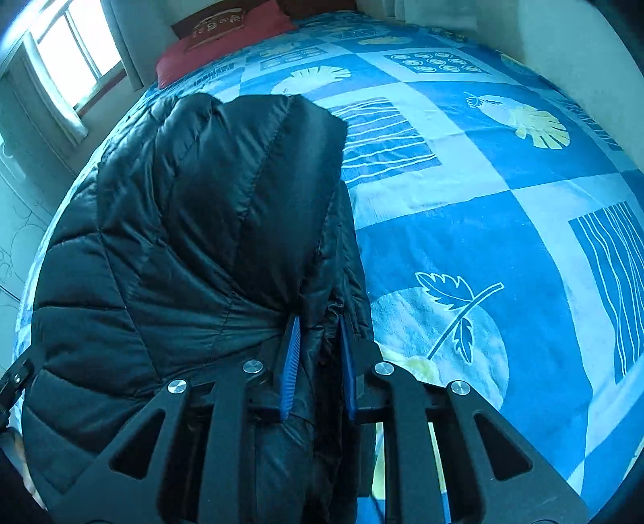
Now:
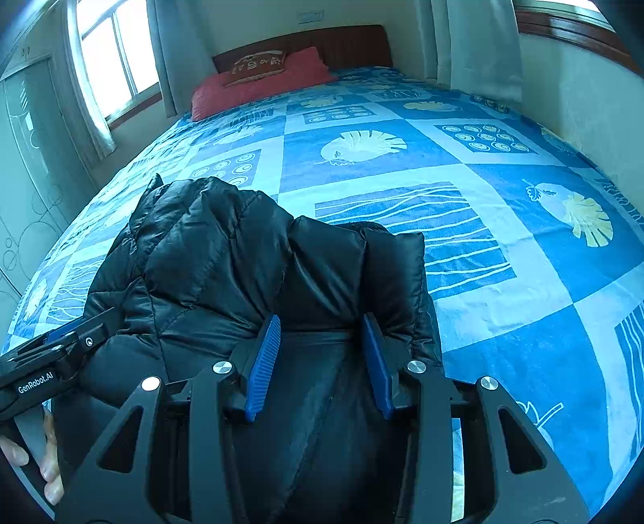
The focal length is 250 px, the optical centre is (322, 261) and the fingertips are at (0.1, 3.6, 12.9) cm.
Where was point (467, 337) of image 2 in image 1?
[385, 214]
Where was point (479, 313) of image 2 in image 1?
[398, 194]
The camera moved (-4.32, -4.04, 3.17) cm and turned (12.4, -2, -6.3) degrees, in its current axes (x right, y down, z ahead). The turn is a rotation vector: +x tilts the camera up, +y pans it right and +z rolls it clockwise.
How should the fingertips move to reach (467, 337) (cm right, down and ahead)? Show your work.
Same point in image 1: (385, 214)
Lens distortion: too large to triangulate
Depth by eye ≈ 13.6 cm
Right of the camera ≈ 9.3 cm
Down from the camera ≈ 4.9 cm
Offset = (right, down, depth) − fingertips = (9.3, 4.9, 13.6) − (0.1, 3.6, 12.9) = (9.2, 1.3, 0.7) cm
Is that point where the fingertips would close? no
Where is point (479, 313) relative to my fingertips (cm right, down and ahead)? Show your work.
Same point in image 1: (398, 194)
Lens distortion: too large to triangulate
Depth by eye ≈ 14.4 cm
Right of the camera ≈ 10.7 cm
Down from the camera ≈ 3.6 cm
Offset = (right, down, depth) − fingertips = (10.7, 3.6, 14.4) − (0.1, 3.6, 12.9) = (10.6, 0.0, 1.5) cm
Is that point where the fingertips would close? no
